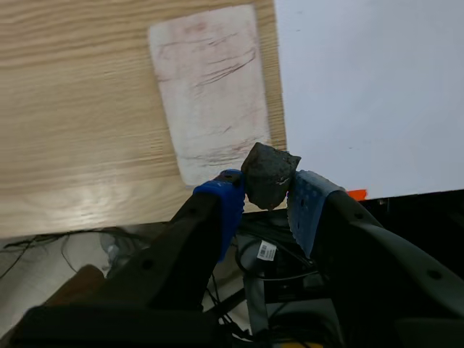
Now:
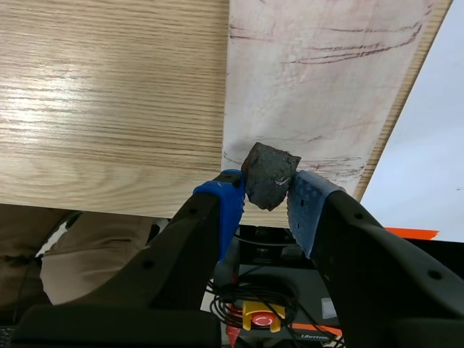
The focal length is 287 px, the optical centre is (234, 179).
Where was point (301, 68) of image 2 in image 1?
[202, 88]
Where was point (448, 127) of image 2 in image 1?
[321, 104]
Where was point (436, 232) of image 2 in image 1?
[365, 190]
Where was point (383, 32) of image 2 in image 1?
[236, 57]
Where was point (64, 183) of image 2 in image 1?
[86, 207]
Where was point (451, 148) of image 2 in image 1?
[332, 118]
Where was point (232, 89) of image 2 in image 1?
[168, 110]
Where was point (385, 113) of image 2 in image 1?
[263, 101]
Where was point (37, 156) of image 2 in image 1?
[69, 190]
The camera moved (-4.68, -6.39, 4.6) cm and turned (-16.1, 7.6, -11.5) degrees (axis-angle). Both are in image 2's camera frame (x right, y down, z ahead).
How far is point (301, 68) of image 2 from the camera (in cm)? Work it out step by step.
In image 1: (202, 88)
Lens distortion: small
Without the rotation = (202, 88) rotated by (16.1, -7.6, 11.5) degrees = (186, -25)
Disparity in x = 186 - 301 = -115 px
Pixels from centre = 186 - 234 = -48 px
Depth = (focal length · move right - pixels from centre · move ahead) / disparity = (287 · (-4.68) - (-48) · 4.6) / (-115) = (-1343.16 - (-220.8)) / (-115) = -1122.36 / (-115) = 9.8 cm
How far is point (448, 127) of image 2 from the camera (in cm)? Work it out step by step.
In image 1: (321, 104)
Lens distortion: small
Without the rotation = (321, 104) rotated by (16.1, -7.6, 11.5) degrees = (311, 31)
Disparity in x = 311 - 448 = -137 px
Pixels from centre = 311 - 234 = 77 px
Depth = (focal length · move right - pixels from centre · move ahead) / disparity = (287 · (-4.68) - 77 · 4.6) / (-137) = (-1343.16 - 354.2) / (-137) = -1697.36 / (-137) = 12.4 cm
